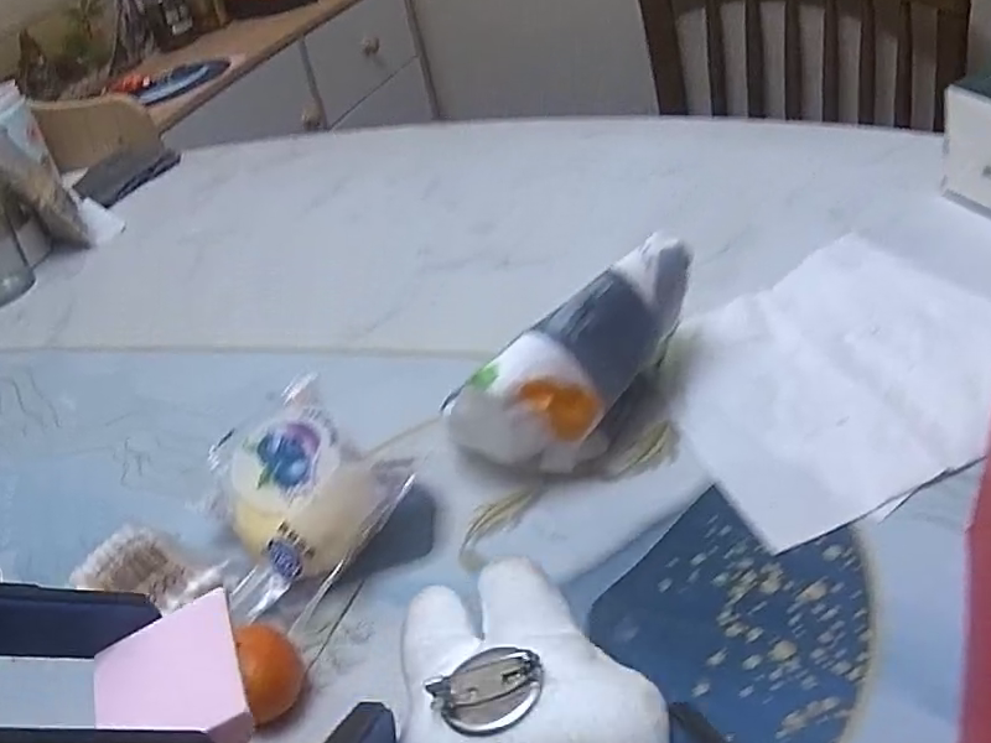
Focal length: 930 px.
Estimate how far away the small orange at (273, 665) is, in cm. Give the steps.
Actual size ≈ 3.7 cm
Edges: (262, 619), (286, 718)
Apparent size = sqrt((286 - 262)^2 + (718 - 619)^2) = 102 px
Depth = focal length * actual size / apparent size = 930 * 3.7 / 102 = 33.7 cm
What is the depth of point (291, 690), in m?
0.319
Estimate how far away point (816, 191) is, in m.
0.534
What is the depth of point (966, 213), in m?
0.494
